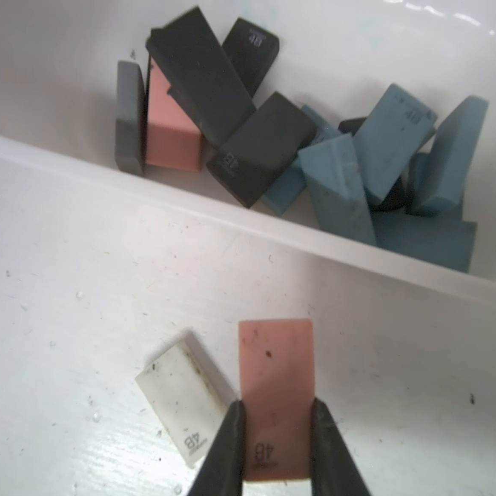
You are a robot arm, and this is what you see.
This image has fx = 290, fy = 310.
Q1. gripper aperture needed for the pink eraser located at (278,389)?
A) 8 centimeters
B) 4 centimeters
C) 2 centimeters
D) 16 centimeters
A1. C

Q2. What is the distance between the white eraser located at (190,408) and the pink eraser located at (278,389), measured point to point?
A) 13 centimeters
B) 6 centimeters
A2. B

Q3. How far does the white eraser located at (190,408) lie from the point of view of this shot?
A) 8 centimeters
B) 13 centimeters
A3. B

